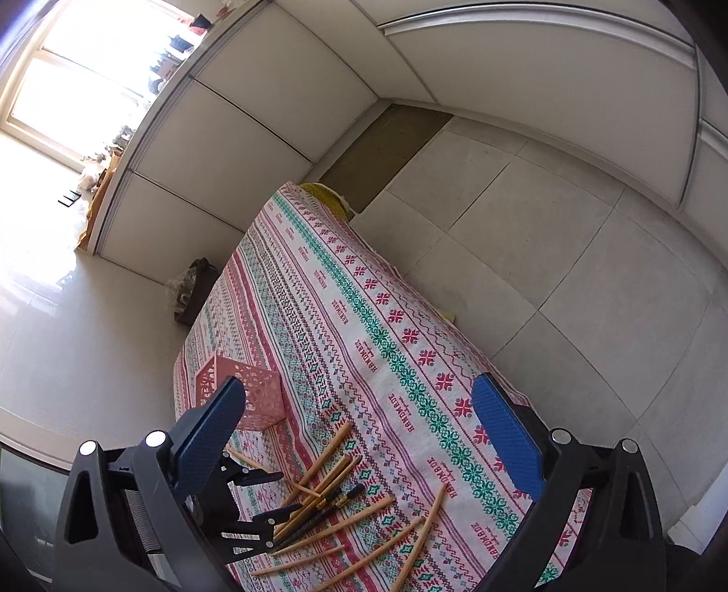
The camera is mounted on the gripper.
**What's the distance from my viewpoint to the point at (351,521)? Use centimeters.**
The depth is 21.6 centimeters.

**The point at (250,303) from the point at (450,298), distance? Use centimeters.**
They're about 41.1 centimeters apart.

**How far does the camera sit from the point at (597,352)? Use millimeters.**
I'd say 365 millimeters.

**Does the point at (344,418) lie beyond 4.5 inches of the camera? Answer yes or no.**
Yes.

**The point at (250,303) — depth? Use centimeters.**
That's 48.7 centimeters.

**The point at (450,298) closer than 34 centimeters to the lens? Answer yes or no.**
No.

